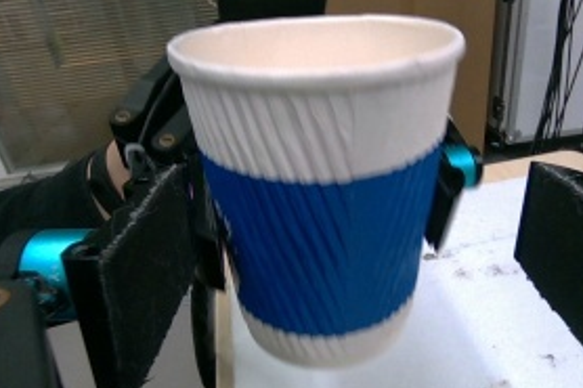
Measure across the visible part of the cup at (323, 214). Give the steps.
Physical span ≈ 10.2 cm
Edge pixels: (315, 17), (329, 363)
Apparent span = sqrt((329 - 315)^2 + (363 - 17)^2) = 346 px
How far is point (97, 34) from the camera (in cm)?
218.1
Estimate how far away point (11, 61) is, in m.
2.154
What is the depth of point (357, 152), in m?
0.093
